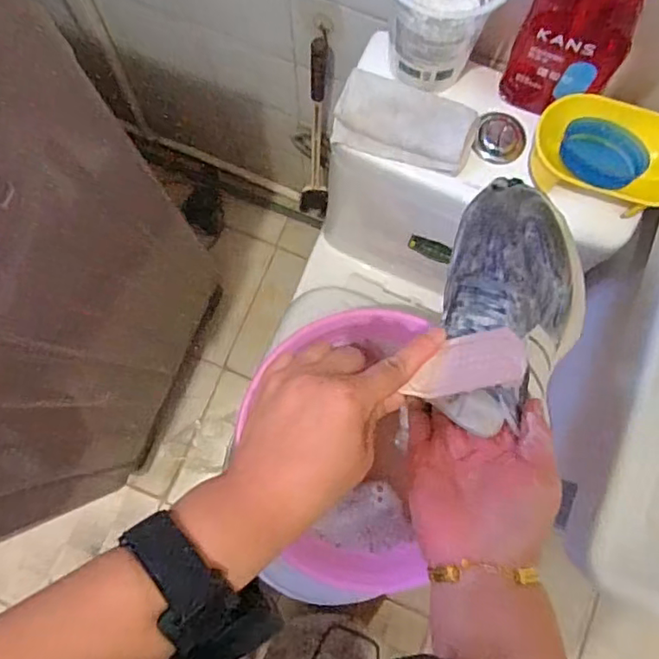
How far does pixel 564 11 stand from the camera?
481mm

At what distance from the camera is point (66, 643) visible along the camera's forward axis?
274mm

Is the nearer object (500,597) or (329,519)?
(500,597)

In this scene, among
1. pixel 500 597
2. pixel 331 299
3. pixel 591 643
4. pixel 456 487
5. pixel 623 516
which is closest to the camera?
pixel 500 597

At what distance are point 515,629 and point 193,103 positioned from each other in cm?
113.5

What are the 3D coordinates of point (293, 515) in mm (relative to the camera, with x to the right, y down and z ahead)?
(-20, 100, 317)

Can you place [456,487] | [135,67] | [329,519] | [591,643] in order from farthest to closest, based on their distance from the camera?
[591,643] → [135,67] → [329,519] → [456,487]

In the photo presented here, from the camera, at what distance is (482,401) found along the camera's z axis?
0.39 meters

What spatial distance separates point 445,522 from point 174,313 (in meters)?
0.83

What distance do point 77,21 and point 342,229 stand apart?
58.7 cm

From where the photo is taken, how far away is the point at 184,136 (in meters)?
1.25

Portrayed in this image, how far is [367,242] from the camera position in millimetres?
912

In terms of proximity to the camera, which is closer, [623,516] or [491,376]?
[491,376]

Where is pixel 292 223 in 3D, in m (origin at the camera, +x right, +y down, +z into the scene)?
(-0.090, -0.259, 1.367)

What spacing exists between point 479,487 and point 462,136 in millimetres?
358

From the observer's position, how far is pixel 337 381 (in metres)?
0.34

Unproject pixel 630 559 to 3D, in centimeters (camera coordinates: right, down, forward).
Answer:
(25.0, 19.0, 48.5)

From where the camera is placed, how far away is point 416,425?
0.40 meters

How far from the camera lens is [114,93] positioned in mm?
1145

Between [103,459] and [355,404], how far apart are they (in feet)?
2.65

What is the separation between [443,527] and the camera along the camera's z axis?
1.140ft

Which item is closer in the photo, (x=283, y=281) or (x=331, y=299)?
(x=331, y=299)

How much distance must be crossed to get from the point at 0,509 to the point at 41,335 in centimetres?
24.2
